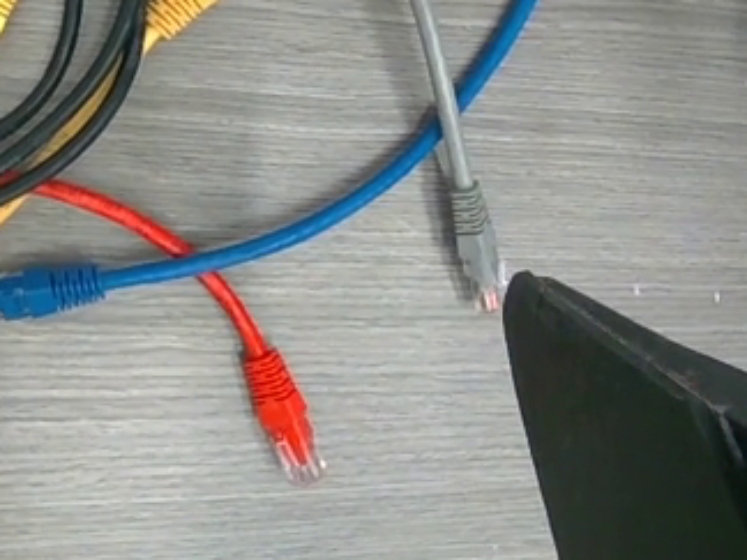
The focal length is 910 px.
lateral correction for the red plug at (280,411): 0.8 centimeters right
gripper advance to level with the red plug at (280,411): 4.0 centimeters
